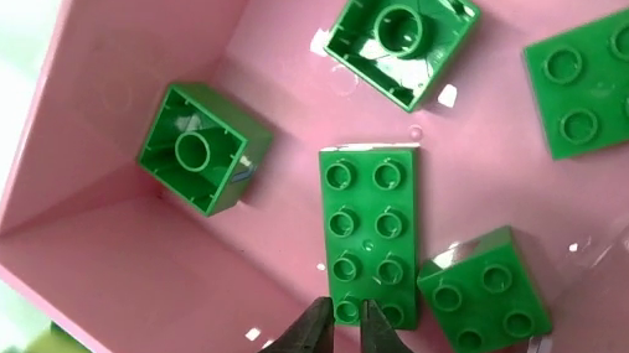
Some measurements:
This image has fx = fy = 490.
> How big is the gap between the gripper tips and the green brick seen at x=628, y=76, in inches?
3.9
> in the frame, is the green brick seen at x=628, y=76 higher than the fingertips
yes
